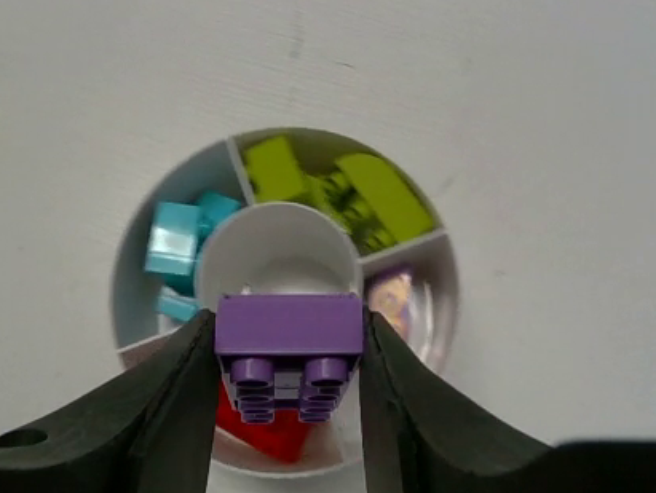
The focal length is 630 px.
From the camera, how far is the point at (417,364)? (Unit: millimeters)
110 mm
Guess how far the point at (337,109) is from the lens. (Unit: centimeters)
38 cm
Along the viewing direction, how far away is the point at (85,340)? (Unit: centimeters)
35 cm
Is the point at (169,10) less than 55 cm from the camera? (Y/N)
Y
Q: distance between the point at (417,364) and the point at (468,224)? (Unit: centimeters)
26 cm
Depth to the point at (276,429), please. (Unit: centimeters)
26 cm
